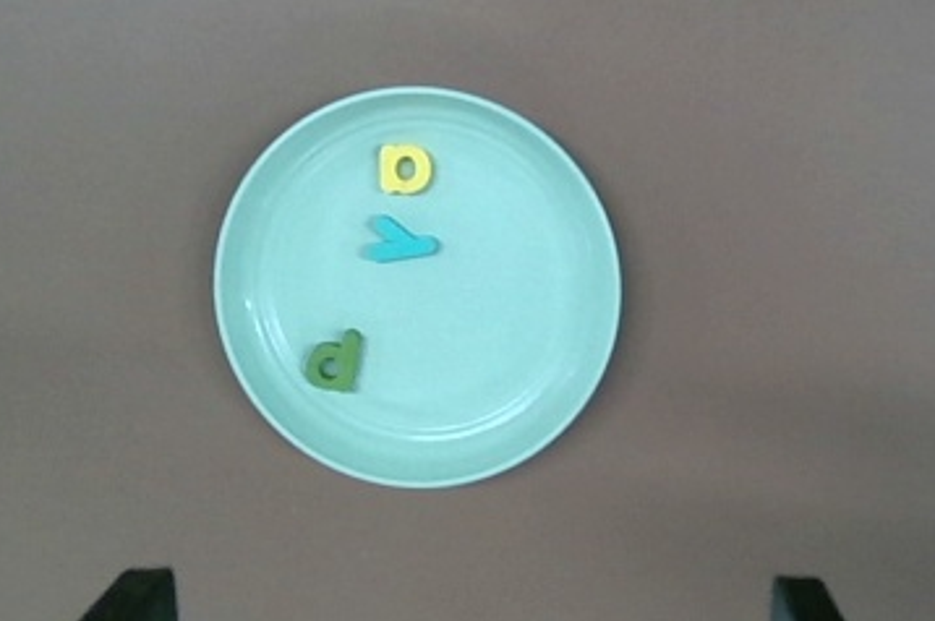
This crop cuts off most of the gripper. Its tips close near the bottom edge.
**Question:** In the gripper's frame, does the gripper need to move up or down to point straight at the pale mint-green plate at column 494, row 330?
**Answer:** down

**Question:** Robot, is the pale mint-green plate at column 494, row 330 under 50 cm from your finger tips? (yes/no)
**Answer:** yes

